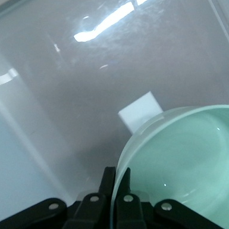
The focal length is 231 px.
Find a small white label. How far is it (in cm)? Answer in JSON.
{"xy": [138, 109], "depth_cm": 21.2}
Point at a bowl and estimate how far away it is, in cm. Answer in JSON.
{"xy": [219, 169], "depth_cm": 18.5}
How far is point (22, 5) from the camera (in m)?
0.189
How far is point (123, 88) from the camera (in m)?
0.208
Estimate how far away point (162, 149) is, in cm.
18.0
